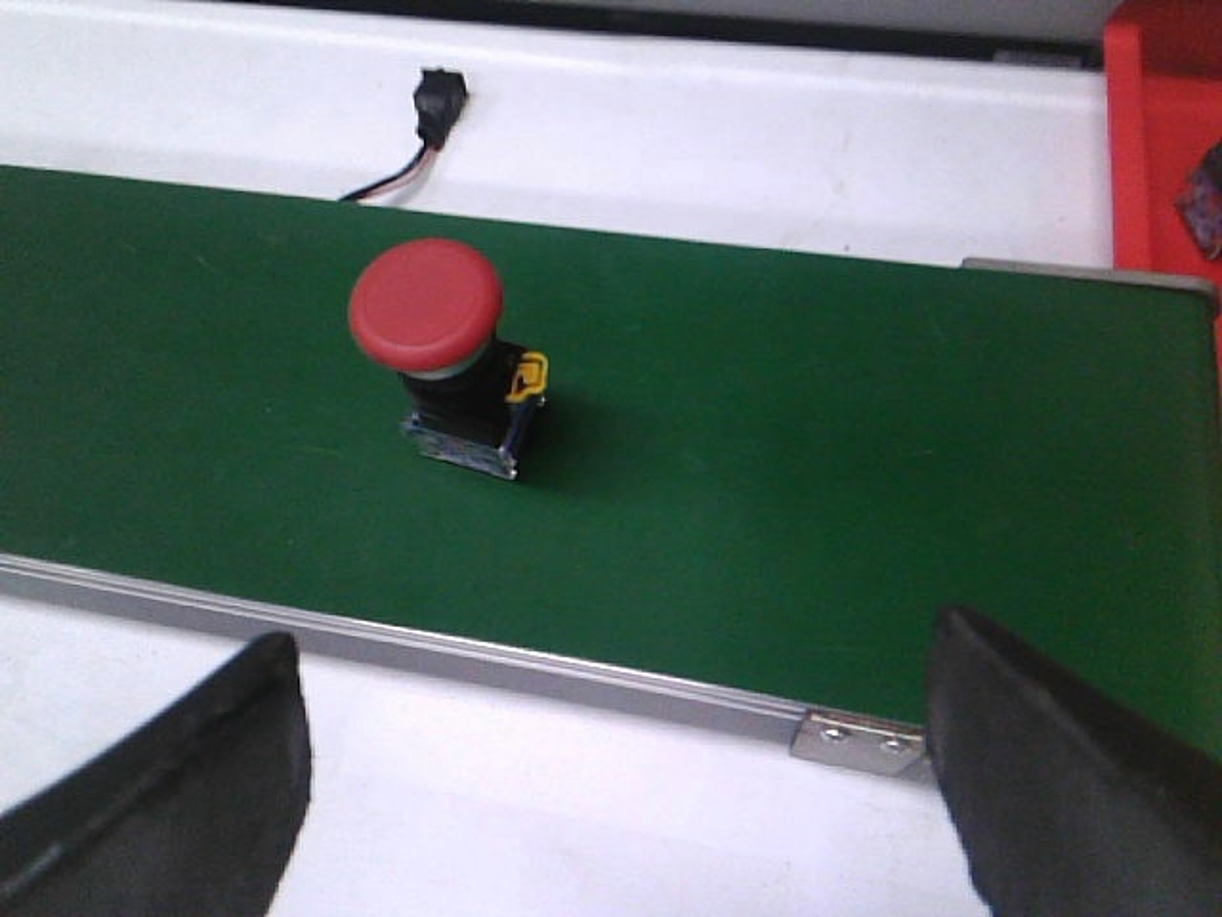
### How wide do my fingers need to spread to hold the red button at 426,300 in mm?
approximately 35 mm

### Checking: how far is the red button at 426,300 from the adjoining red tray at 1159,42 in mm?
approximately 362 mm

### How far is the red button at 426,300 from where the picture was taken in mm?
approximately 216 mm

